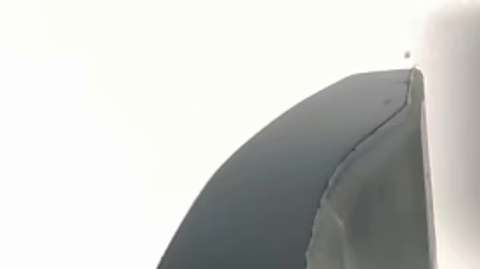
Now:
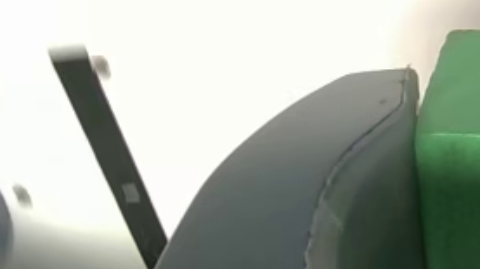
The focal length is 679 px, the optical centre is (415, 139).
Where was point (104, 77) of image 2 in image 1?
out of view
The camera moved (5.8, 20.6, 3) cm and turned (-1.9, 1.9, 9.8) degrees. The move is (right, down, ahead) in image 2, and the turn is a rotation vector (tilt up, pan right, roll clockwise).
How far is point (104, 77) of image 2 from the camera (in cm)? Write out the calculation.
Same point in image 1: out of view, so can't triangulate
Depth: about 32.3 cm
